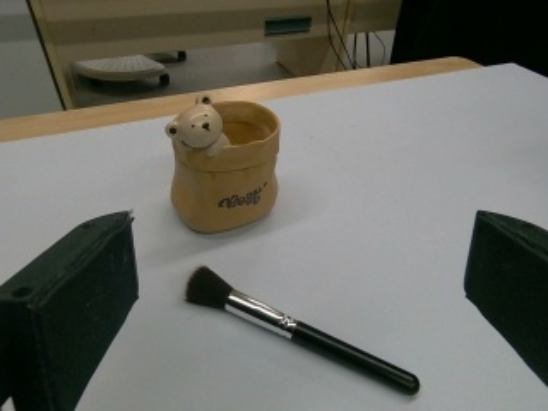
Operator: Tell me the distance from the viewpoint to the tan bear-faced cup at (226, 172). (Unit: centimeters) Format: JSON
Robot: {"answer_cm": 25.0}
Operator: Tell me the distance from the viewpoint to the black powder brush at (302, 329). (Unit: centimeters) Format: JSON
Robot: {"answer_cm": 21.8}
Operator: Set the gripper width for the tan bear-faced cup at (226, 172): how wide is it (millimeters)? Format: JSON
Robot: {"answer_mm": 71}
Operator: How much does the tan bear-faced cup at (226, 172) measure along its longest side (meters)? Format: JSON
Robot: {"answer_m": 0.100}
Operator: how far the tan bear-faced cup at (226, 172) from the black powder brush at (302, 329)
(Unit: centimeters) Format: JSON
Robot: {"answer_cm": 11.1}
